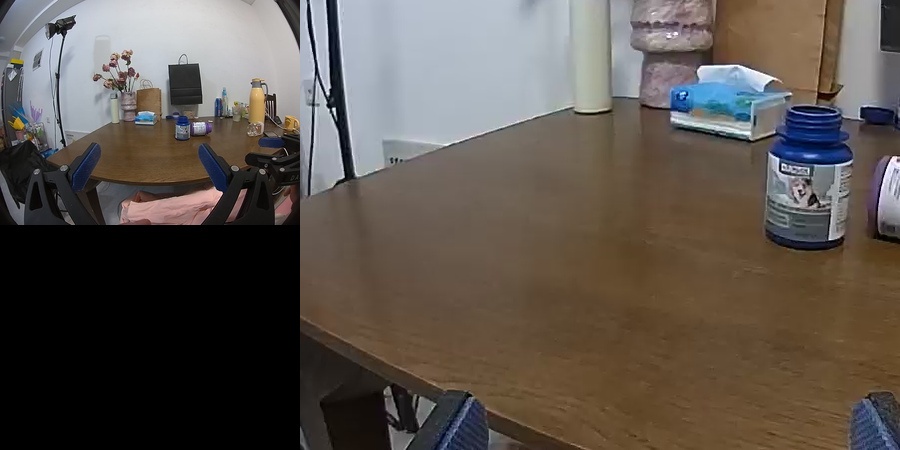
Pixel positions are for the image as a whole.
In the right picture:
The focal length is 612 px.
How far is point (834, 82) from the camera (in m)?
0.89
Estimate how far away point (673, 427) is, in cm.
26.6
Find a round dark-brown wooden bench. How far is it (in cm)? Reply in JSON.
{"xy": [679, 326], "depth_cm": 35.2}
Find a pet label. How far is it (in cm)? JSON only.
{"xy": [808, 178], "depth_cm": 42.8}
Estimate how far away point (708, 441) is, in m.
0.26
